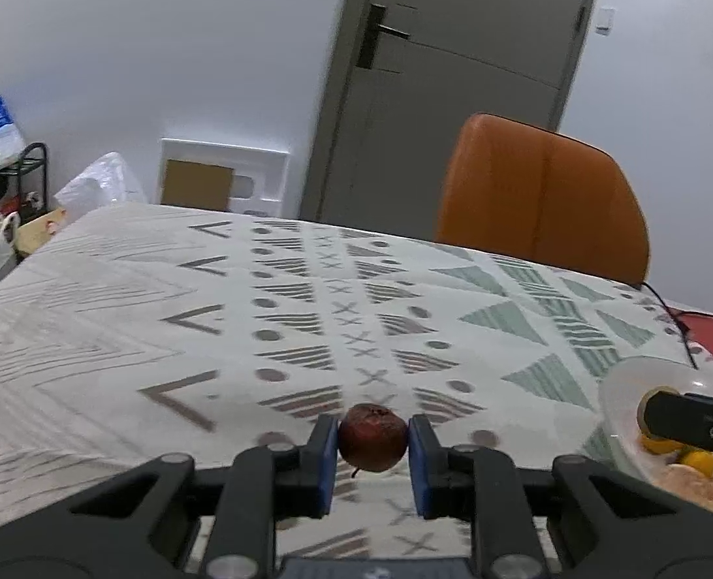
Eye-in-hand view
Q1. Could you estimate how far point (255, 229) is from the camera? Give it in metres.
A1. 0.488 metres

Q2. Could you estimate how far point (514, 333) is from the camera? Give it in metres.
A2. 0.399 metres

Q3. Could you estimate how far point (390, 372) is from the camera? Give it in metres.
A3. 0.308 metres

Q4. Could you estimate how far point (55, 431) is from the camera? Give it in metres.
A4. 0.205 metres

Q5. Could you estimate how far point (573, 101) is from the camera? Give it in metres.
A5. 1.612 metres

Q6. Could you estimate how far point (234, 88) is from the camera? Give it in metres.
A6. 1.532 metres

